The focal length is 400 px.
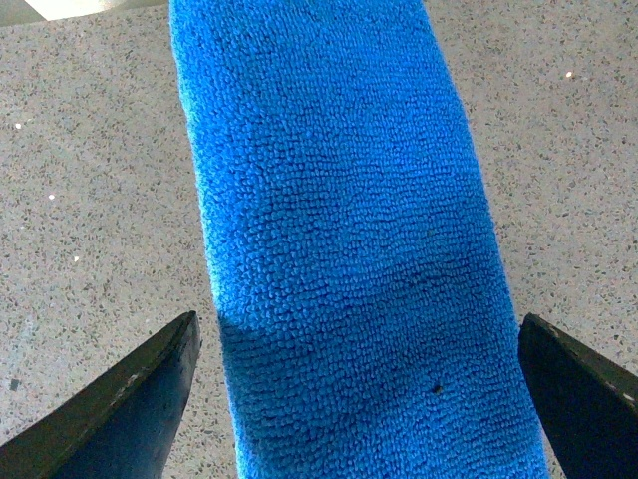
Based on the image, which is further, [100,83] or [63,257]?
[100,83]

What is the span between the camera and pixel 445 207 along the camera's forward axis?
0.115 meters

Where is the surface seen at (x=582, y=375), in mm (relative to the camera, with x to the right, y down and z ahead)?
(53, 26, 78)

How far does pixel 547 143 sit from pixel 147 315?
28.8 centimetres

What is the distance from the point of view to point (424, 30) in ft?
0.437

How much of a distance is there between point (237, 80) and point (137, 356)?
71mm

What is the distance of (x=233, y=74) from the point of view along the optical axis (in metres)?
0.104

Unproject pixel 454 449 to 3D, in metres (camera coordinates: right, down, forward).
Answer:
(0.033, 0.050, 0.098)

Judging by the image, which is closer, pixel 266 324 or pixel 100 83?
pixel 266 324

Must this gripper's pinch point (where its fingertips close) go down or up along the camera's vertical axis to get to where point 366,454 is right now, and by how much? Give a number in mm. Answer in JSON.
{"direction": "down", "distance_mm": 26}

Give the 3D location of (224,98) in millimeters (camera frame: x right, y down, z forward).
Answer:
(-24, -38, 102)

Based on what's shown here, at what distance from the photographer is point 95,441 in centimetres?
6.2

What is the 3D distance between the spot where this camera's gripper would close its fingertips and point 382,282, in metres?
0.014

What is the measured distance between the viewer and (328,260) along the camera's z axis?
97 mm

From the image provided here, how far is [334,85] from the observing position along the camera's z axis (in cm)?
11.2

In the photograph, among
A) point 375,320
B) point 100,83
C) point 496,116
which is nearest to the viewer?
point 375,320

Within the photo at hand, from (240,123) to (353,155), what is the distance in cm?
3.1

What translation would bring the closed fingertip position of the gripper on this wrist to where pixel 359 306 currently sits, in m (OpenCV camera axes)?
(0.001, -0.006, -0.004)

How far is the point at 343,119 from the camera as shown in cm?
11.0

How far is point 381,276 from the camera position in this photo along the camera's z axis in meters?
0.102

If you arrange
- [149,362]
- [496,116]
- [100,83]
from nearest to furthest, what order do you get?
[149,362] < [496,116] < [100,83]

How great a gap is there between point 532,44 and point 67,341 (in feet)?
1.247

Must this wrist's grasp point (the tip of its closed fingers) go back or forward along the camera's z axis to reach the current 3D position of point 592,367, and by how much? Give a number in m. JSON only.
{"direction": "back", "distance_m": 0.024}

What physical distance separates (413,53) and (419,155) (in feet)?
0.122

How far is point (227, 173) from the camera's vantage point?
0.098 metres

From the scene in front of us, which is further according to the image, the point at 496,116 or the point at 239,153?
the point at 496,116

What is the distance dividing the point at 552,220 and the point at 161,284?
25.7 cm
